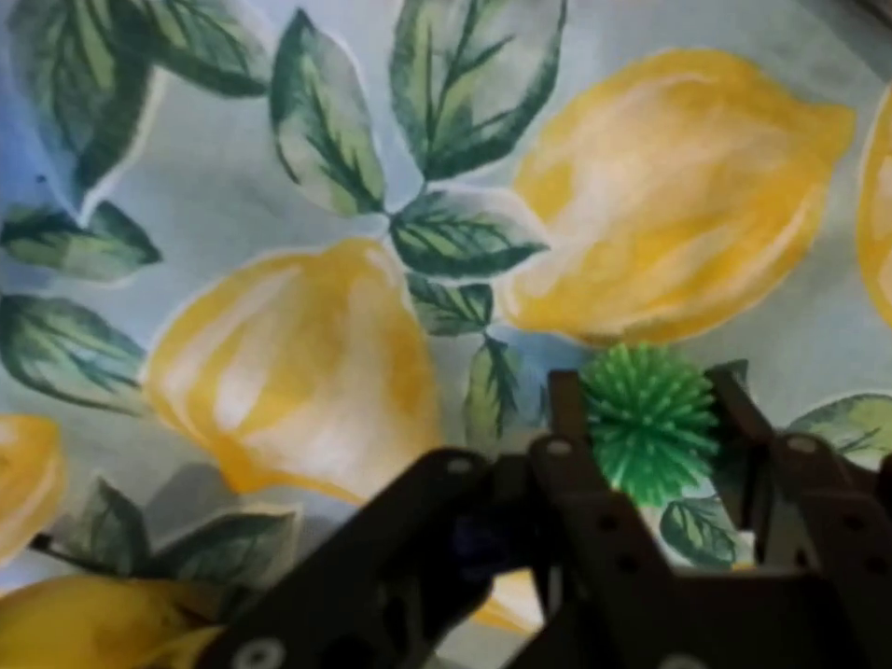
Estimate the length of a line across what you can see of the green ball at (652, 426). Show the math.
True span ≈ 3.8 cm
Edges: (637, 345), (667, 505)
Span in the image = √((667 − 637)² + (505 − 345)²) = 163 px
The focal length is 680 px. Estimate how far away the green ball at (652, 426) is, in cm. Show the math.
Depth = focal length × true span ÷ span in the image = 680 × 3.8 ÷ 163 = 15.9 cm
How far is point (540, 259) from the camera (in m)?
0.17
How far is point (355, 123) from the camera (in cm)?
15.4
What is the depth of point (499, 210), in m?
0.16
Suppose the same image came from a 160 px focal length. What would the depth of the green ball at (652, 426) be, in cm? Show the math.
Depth = focal length × true span ÷ span in the image = 160 × 3.8 ÷ 163 = 3.7 cm
